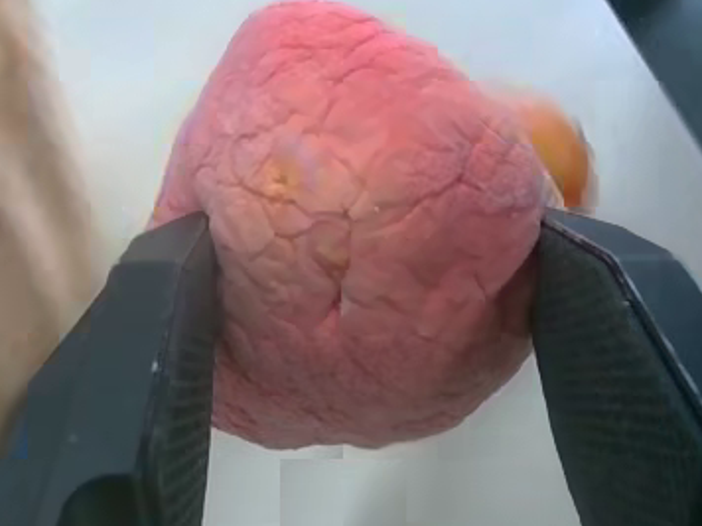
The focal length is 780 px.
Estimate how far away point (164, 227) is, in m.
0.089
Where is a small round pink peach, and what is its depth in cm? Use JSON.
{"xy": [357, 219], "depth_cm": 8.3}
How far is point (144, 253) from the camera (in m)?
0.082
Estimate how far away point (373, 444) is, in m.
0.097
